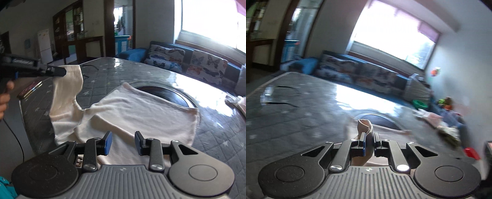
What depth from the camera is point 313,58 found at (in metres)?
1.60

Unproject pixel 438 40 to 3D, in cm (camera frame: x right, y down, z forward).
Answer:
(195.2, -189.2, 238.2)

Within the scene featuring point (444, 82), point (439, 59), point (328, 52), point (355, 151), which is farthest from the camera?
point (439, 59)

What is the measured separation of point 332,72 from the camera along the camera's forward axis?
1.66 m

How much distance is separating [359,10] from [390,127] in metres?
2.13

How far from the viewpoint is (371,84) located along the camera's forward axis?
1.92 metres

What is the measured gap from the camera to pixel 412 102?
80.30 inches

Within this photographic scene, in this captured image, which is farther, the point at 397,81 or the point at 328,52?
the point at 397,81

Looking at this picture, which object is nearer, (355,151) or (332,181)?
(332,181)

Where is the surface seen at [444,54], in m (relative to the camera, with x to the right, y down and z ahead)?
(1.845, -1.313, 2.160)

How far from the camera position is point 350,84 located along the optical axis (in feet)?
5.78

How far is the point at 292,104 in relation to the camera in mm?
356

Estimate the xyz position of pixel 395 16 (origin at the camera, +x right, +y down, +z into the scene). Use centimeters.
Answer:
(66.7, -230.3, 213.6)

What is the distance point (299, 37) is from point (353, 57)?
2.69m

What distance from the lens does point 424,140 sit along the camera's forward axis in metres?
0.49

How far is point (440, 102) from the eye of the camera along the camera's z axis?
1982 millimetres

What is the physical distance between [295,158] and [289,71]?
5.030ft

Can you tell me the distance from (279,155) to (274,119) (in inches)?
5.23

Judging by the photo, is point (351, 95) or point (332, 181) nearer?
point (332, 181)

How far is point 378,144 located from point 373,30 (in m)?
2.96

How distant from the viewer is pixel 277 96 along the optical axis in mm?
350

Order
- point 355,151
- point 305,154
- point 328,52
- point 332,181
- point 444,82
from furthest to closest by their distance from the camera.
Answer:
point 444,82, point 328,52, point 355,151, point 305,154, point 332,181

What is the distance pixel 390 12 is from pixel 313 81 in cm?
281.6
